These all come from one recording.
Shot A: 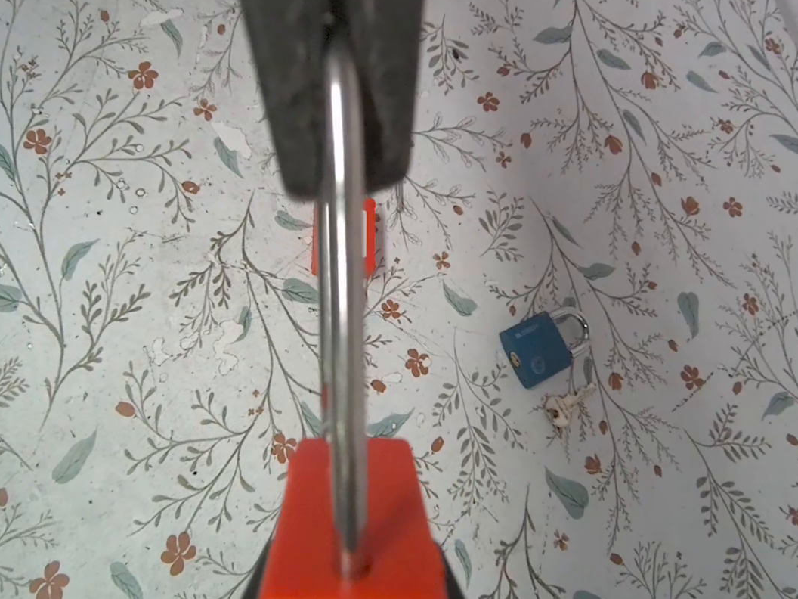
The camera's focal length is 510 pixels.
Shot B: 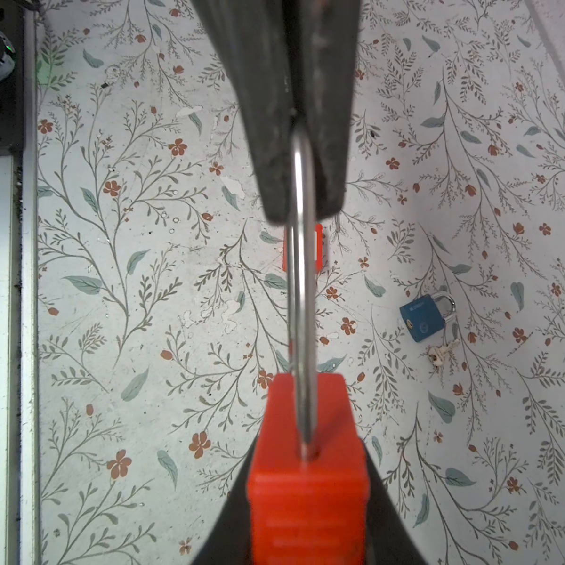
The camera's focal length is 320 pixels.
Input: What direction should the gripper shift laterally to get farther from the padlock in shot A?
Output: Left.
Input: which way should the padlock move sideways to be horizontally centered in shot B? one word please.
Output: Left.
